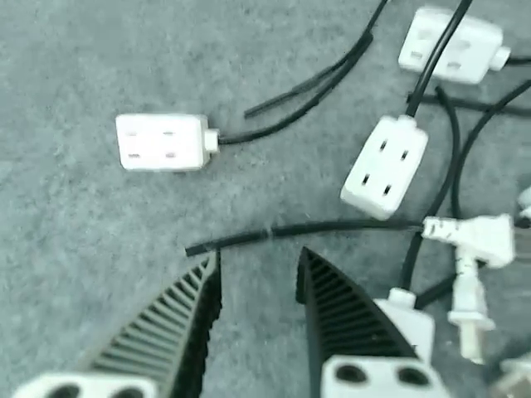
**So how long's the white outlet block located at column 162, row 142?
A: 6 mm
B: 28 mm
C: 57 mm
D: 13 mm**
C: 57 mm

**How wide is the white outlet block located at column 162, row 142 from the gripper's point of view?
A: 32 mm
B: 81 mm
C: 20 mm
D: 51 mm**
A: 32 mm

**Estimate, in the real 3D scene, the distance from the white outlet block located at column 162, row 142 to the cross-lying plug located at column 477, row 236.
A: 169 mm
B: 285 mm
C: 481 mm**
A: 169 mm

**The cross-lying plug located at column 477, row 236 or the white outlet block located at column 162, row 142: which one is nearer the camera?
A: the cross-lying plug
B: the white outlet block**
A: the cross-lying plug

